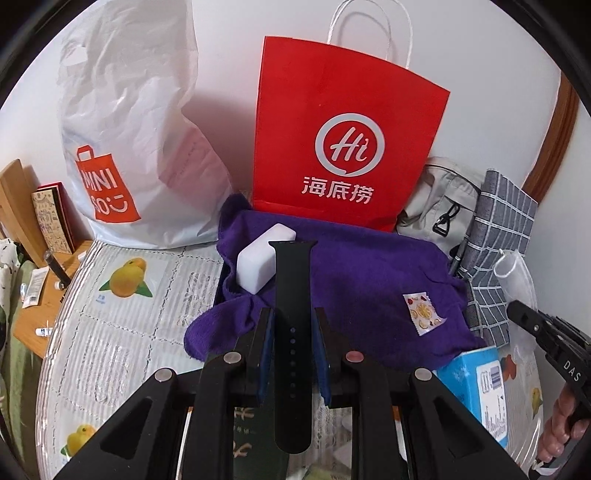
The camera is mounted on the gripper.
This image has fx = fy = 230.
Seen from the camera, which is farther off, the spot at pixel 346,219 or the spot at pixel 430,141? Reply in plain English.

I think the spot at pixel 346,219.

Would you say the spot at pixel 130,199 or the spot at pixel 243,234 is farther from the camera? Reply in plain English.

It would be the spot at pixel 243,234.

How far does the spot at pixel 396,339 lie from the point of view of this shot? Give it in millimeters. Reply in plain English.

The camera is 248 millimetres from the spot at pixel 396,339.

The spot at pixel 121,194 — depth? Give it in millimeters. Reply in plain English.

It's roughly 181 millimetres from the lens.

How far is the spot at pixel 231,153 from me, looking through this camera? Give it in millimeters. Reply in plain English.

The depth is 357 millimetres.

